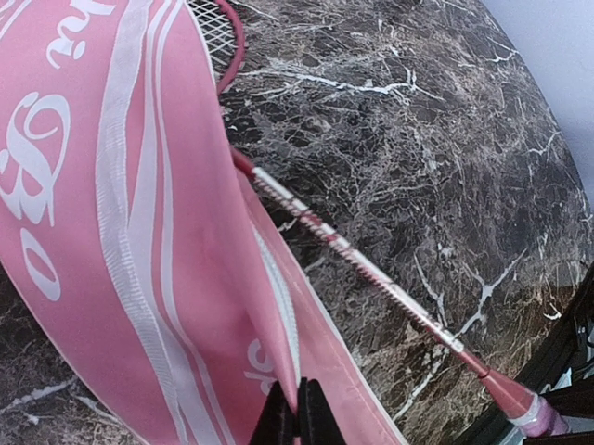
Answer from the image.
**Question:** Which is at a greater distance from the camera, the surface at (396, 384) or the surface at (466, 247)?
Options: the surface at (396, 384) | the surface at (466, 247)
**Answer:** the surface at (466, 247)

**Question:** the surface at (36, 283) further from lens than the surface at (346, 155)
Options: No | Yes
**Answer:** No

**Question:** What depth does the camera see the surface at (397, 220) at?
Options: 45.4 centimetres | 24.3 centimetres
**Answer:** 24.3 centimetres

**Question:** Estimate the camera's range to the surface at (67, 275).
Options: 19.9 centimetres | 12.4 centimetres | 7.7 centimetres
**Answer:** 12.4 centimetres

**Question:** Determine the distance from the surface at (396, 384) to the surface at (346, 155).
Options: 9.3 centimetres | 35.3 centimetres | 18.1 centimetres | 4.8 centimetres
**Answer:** 18.1 centimetres

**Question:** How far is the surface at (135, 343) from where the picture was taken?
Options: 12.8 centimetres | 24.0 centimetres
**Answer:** 12.8 centimetres

